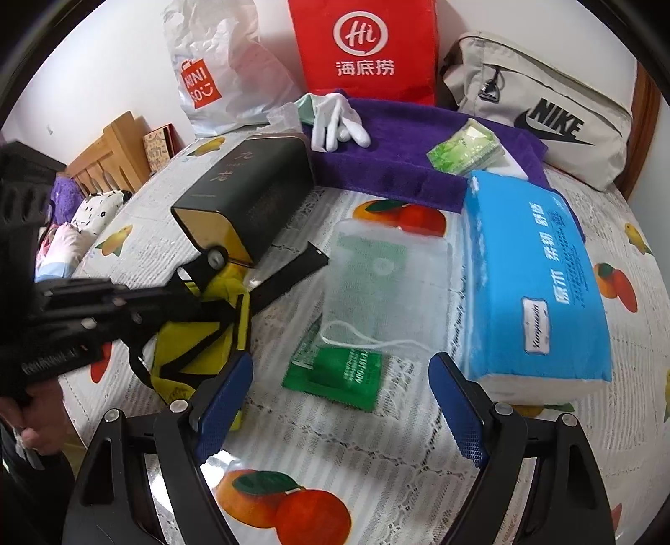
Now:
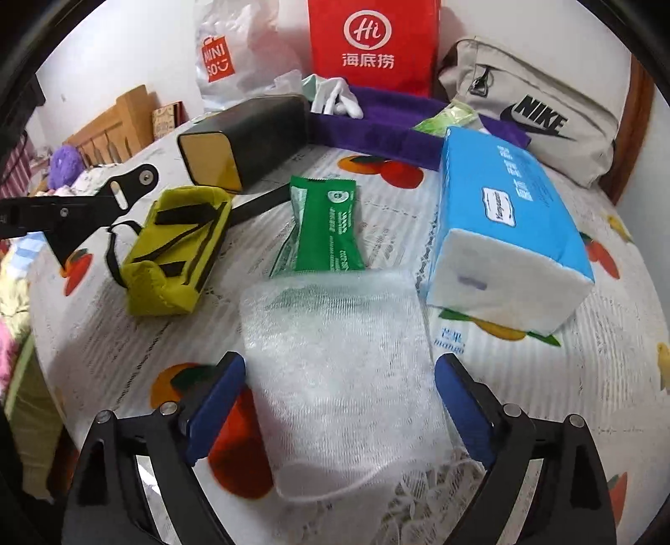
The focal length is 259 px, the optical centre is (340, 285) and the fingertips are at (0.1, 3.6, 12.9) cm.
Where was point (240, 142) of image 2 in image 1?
[242, 214]
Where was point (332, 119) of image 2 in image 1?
[339, 158]
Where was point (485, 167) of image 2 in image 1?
[521, 248]
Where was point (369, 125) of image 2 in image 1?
[382, 166]
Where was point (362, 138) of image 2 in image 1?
[376, 182]
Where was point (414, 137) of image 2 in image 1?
[433, 179]
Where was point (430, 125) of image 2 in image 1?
[448, 155]
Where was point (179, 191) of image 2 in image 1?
[190, 286]
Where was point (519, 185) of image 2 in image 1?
[557, 279]
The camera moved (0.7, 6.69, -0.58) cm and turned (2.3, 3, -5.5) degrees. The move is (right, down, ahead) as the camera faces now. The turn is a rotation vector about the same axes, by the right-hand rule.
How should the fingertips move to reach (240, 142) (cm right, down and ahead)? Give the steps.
Same point in image 1: (242, 214)
Lens distortion: too large to triangulate
Estimated depth: about 17.3 cm
Right of the camera: about -8.0 cm
Down from the camera: about -11.4 cm
From the fingertips = (right, down, depth) - fingertips = (-8.0, -11.4, 17.3) - (0.1, 3.6, 12.9) = (-8.1, -15.0, 4.4) cm
Between the fingers? no
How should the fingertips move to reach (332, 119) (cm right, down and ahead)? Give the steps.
Same point in image 1: (339, 158)
Lens distortion: too large to triangulate
Estimated depth: about 23.4 cm
Right of the camera: about -0.9 cm
Down from the camera: about -17.7 cm
From the fingertips = (right, down, depth) - fingertips = (-0.9, -17.7, 23.4) - (0.1, 3.6, 12.9) = (-1.0, -21.3, 10.5) cm
Between the fingers? no
